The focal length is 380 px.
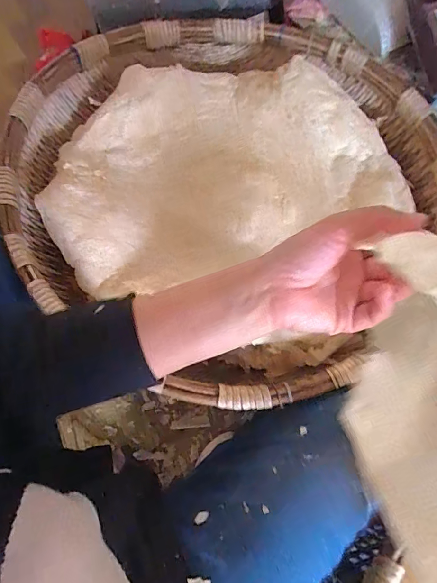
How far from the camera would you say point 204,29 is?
0.69m

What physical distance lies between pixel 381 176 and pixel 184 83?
0.39 meters

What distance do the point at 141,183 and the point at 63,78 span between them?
24.0 cm

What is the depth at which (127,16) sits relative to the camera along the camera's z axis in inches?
29.08

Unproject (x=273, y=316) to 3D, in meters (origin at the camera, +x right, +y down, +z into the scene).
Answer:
(0.040, 0.018, 0.272)

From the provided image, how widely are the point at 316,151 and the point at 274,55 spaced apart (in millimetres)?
228

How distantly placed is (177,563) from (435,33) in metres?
0.85

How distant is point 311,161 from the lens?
667mm

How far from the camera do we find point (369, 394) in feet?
1.35

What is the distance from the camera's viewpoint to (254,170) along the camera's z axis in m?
0.67

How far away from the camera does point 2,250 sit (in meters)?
0.48

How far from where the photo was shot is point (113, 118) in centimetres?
65.0

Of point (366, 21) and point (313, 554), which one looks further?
point (366, 21)

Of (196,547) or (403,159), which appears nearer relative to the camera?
(196,547)

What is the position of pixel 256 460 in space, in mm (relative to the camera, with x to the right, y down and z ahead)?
(45, 198, 445)

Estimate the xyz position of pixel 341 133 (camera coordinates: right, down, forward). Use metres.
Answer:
(0.210, -0.270, 0.639)

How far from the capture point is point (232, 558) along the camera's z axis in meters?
0.38

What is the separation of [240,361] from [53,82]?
57.4cm

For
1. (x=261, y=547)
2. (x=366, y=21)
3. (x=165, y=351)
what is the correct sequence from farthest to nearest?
(x=366, y=21), (x=261, y=547), (x=165, y=351)

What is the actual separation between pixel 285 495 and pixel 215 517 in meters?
0.08

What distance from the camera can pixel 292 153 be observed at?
2.202 feet

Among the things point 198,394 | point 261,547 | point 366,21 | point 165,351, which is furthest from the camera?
point 366,21

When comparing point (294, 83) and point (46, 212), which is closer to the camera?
point (46, 212)
